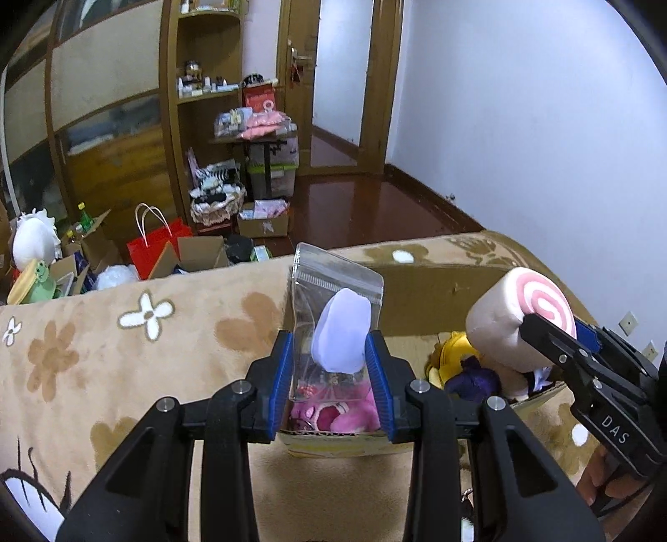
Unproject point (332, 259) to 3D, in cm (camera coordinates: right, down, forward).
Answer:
(0.1, -0.7, 13.0)

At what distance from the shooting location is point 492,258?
43.4 centimetres

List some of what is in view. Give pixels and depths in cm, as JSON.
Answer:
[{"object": "pink plush", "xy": [350, 412], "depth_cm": 15.5}, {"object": "purple plush", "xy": [476, 380], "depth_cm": 16.8}, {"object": "open cardboard box", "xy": [417, 292], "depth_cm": 24.8}, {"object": "beige flowered blanket", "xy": [125, 355], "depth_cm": 24.2}, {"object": "pale lavender soft toy", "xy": [341, 333], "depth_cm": 11.4}, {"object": "red paper bag", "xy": [154, 245], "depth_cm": 66.4}]

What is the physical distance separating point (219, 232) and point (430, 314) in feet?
3.534

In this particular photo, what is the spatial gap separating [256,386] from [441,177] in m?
1.792

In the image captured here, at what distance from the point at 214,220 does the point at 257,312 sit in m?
0.922

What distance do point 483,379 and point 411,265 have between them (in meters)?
0.121

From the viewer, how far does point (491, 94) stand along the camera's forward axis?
94.5 cm

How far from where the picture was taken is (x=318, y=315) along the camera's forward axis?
0.119m

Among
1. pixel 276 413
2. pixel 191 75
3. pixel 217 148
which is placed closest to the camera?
pixel 276 413

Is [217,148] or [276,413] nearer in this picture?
[276,413]

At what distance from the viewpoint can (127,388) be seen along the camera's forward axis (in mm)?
210

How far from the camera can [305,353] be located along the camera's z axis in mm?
121

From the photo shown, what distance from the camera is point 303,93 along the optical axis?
145.4 cm

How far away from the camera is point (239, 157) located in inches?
51.38

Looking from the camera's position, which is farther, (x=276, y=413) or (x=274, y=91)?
(x=274, y=91)

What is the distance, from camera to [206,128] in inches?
42.56

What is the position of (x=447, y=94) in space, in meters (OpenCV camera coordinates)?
(0.753, -1.153, 1.238)
